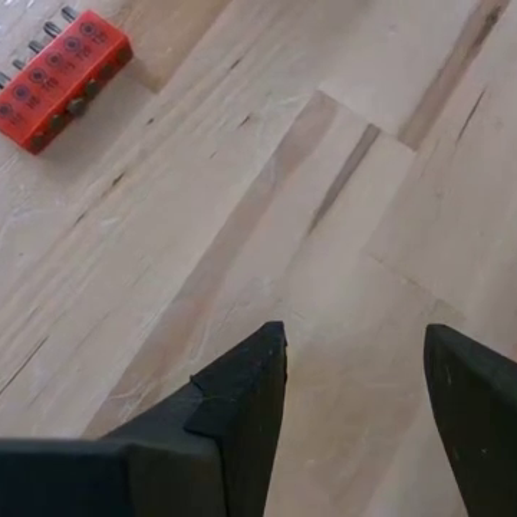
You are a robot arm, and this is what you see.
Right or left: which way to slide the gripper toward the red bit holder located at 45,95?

left

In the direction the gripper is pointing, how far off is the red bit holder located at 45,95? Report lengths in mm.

57 mm

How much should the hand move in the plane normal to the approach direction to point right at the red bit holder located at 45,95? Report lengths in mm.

93 mm left; 56 mm up

